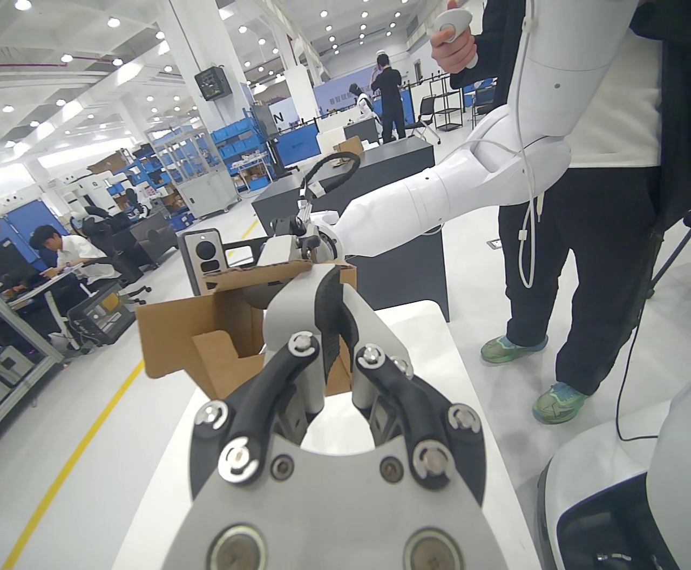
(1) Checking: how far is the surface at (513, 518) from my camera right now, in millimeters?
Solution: Approximately 273 millimeters.
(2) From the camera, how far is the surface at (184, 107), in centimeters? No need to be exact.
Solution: About 567 centimeters.
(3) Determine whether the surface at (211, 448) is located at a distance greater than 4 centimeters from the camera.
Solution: yes
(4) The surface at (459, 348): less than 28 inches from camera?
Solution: no
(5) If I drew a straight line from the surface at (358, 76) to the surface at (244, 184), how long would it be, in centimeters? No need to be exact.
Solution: Close to 366 centimeters.
